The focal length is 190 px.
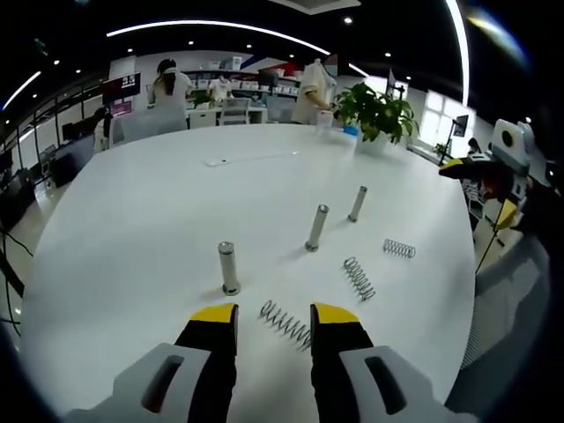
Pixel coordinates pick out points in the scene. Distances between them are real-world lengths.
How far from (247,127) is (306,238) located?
0.880 m

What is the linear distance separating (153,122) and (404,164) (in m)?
1.415

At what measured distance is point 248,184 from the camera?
342 millimetres

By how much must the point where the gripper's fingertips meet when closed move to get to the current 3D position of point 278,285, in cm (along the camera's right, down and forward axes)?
(-0.2, 0.6, 5.8)

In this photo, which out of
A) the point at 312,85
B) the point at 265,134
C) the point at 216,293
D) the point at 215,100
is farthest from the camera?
the point at 215,100

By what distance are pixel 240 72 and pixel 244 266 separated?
580.0cm

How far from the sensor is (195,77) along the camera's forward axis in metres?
3.515

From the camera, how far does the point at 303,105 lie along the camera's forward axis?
1.357 m

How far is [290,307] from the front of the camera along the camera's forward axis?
0.156m

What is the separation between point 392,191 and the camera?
1.352 feet

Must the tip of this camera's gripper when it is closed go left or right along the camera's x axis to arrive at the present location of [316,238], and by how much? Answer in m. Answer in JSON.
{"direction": "right", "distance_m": 0.042}

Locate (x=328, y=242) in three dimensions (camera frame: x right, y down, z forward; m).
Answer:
(0.066, 0.030, 0.233)

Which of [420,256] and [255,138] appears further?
[255,138]

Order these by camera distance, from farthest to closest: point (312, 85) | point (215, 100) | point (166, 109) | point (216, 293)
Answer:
1. point (215, 100)
2. point (312, 85)
3. point (166, 109)
4. point (216, 293)

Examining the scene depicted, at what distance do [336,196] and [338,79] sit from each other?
665.7cm

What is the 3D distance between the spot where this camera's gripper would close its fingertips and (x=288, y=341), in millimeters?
43

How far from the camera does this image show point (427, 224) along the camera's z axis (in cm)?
30.4

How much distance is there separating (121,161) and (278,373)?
0.674 m

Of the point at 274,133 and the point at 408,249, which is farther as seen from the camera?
the point at 274,133

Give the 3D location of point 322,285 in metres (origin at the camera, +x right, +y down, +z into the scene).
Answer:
(0.047, 0.067, 0.177)

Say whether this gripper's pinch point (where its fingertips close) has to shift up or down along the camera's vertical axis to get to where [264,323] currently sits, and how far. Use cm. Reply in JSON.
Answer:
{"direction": "down", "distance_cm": 2.9}

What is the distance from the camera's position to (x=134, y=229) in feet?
0.680

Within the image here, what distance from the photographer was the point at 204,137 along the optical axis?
0.670m

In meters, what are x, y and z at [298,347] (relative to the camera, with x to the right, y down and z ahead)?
(0.017, 0.103, 0.124)

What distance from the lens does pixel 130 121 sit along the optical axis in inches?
27.06

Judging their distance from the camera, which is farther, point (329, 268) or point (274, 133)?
point (274, 133)

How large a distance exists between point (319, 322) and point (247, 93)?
566.0 centimetres
